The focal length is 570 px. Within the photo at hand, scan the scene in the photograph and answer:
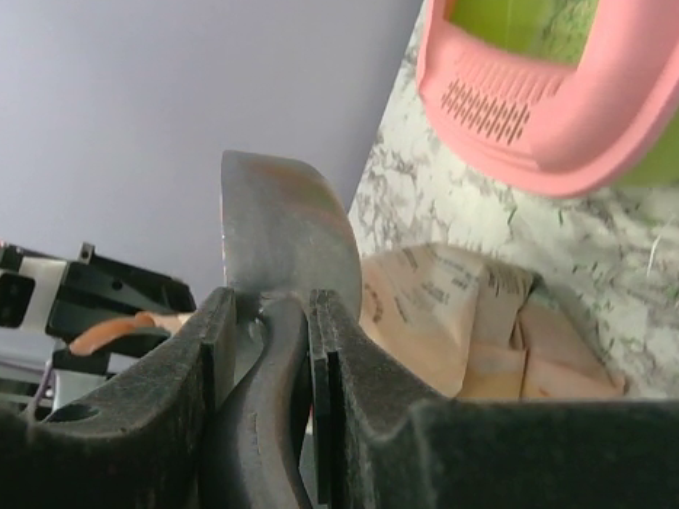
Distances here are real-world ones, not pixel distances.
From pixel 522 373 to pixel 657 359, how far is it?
7.6 centimetres

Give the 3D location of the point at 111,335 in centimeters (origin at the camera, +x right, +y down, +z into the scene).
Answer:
(-17.1, 6.0, 42.1)

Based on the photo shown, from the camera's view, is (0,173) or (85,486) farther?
(0,173)

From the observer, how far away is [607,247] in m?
0.39

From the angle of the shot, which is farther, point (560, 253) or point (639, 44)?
point (560, 253)

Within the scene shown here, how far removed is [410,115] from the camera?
2.395 ft

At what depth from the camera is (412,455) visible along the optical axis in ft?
0.11

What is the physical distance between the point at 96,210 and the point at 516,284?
26.30 inches

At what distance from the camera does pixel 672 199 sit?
1.128 ft

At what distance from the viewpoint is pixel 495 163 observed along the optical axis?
14.54 inches

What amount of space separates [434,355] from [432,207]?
11.42 inches

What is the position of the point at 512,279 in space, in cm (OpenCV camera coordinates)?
(11.4, 1.6, 38.8)

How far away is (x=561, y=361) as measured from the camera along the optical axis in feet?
1.21

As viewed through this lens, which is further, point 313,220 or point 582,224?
point 582,224

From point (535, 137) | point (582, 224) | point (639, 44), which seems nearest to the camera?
point (639, 44)

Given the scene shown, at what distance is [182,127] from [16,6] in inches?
10.29

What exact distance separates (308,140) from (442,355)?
21.96 inches

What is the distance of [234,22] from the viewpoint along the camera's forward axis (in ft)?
2.50

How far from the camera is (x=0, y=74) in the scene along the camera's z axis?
2.383ft

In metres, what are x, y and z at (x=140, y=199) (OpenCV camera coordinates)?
(-0.302, -0.083, 0.847)

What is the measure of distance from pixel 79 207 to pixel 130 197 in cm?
7.7

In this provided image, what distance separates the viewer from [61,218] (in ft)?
2.73

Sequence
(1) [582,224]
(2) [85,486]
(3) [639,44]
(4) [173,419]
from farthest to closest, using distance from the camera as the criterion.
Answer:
(1) [582,224], (3) [639,44], (4) [173,419], (2) [85,486]
